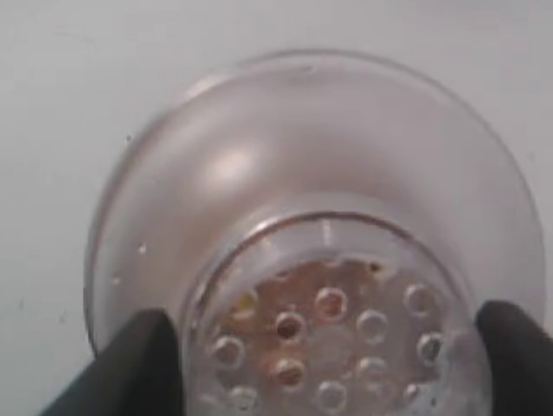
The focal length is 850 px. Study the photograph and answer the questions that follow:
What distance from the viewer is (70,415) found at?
3.60 inches

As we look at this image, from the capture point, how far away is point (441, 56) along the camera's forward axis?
348 millimetres

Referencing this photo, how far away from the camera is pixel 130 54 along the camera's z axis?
354 millimetres

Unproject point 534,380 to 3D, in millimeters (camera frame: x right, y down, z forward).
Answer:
(28, 19, 94)

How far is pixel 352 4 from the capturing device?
352mm

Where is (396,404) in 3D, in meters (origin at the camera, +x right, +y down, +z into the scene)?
(0.016, 0.026, 0.115)

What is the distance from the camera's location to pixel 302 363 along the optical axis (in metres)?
0.115

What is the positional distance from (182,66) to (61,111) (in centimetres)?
5.3

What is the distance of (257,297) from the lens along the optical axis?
0.114 m

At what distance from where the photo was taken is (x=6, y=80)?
35.5 centimetres

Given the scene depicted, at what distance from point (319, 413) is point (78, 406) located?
36 mm

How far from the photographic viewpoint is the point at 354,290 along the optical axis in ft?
0.375

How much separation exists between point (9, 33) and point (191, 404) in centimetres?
27.8

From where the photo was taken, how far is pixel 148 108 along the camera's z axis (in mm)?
351

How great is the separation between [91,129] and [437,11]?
15.1 cm

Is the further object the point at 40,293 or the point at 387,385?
the point at 40,293

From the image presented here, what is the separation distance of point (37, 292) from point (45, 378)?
0.034 meters

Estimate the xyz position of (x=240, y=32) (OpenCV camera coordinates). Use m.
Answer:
(-0.015, -0.073, 0.353)

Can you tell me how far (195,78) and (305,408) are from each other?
0.826ft
